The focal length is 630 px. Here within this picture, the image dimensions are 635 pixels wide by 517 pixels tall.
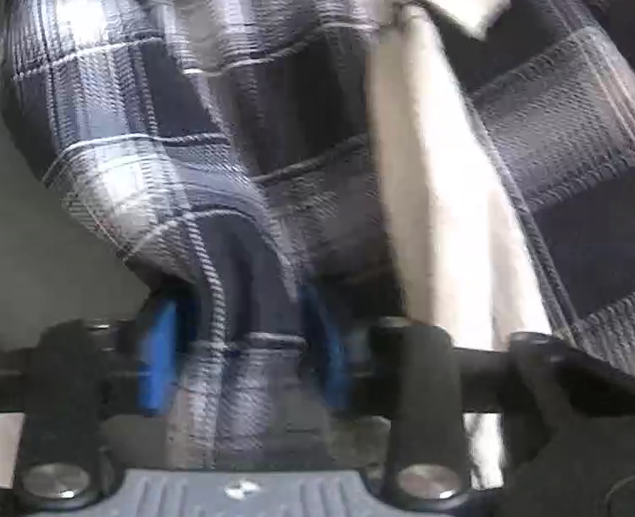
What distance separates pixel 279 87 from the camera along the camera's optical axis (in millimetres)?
154

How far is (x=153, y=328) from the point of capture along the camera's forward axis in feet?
0.343

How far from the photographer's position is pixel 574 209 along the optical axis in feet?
0.450

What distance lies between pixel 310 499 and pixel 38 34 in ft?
0.405

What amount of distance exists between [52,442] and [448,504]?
0.145 feet

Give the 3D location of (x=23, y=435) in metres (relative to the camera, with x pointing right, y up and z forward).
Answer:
(-0.034, -0.022, 0.067)

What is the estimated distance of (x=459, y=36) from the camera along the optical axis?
0.466 ft

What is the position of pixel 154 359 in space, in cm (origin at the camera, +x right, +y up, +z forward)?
(-2.5, -1.6, 9.6)

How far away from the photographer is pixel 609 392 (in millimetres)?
84

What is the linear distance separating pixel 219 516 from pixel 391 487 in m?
0.018

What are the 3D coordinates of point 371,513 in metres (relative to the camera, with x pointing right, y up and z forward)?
(0.006, -0.026, 0.060)

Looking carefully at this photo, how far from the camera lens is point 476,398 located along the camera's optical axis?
0.091 metres

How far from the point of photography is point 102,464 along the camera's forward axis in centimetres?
6.4

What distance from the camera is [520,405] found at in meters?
0.084

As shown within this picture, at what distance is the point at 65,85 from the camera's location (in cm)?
13.0
